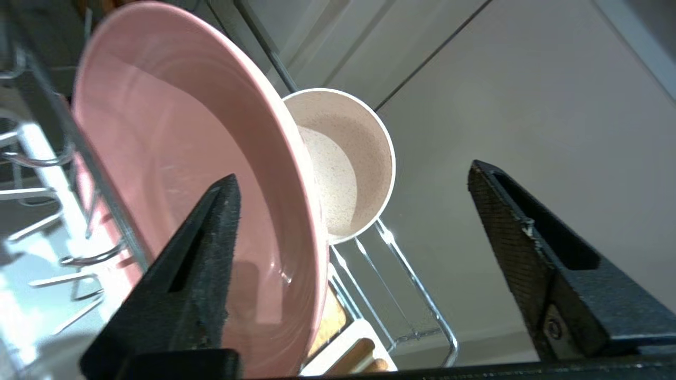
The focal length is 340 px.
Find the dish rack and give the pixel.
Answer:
(422, 301)

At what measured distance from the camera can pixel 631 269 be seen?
0.268 m
